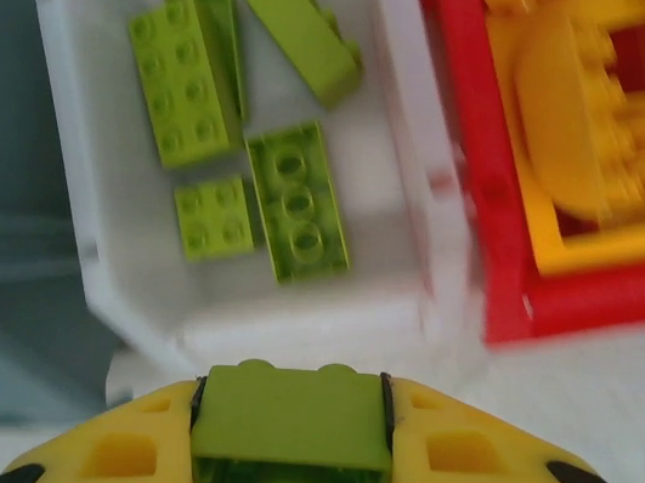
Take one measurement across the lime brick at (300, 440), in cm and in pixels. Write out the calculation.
Real span ~ 2.8 cm
Opposite edges: (191, 440), (389, 440)
Span in the image = 389 - 191 = 198 px
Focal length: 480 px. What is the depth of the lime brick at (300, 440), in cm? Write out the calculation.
Depth = focal length * real span / span in the image = 480 * 2.8 / 198 = 6.8 cm
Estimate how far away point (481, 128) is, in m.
0.13
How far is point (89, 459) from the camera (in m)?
0.06
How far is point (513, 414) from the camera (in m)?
0.20
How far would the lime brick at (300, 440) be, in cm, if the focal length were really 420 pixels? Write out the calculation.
Depth = focal length * real span / span in the image = 420 * 2.8 / 198 = 5.9 cm
